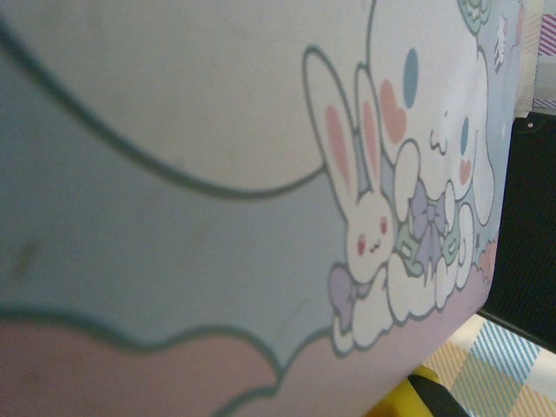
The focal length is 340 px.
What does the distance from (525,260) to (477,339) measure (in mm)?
239

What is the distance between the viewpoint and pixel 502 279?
0.468m

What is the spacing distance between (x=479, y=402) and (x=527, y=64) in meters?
0.559

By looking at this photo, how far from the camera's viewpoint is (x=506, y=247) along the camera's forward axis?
1.551ft

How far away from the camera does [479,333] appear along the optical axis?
62.1 cm

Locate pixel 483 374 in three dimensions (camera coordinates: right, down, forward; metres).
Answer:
(0.376, 0.295, 0.603)

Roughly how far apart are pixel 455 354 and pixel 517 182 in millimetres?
350

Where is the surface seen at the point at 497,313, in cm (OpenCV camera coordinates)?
(30.9, 14.3, 46.5)

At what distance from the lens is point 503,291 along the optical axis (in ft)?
1.526

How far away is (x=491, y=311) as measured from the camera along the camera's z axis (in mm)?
470

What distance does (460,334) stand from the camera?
0.640 meters

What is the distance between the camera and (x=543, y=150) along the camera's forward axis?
0.466 m

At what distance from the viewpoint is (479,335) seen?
62.0cm

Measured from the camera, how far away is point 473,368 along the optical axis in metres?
0.614

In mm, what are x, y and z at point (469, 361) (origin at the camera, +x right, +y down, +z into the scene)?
(361, 280, 620)

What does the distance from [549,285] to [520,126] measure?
0.734 feet

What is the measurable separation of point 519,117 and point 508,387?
45.0 centimetres
